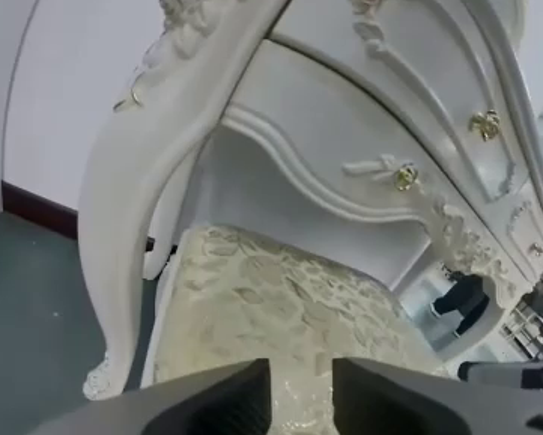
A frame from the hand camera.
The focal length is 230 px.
Is point (x=423, y=89) at less than 230 millimeters from the camera? Reply YES or NO.
YES

Seen from the camera, which is farther off, point (x=445, y=166) or point (x=393, y=95)?
point (x=445, y=166)

Work out how far point (x=408, y=92) is from the camera's viewpoint. Measure in mm.
157

So how far away from us is point (x=167, y=76) in this picture (mm)?
155

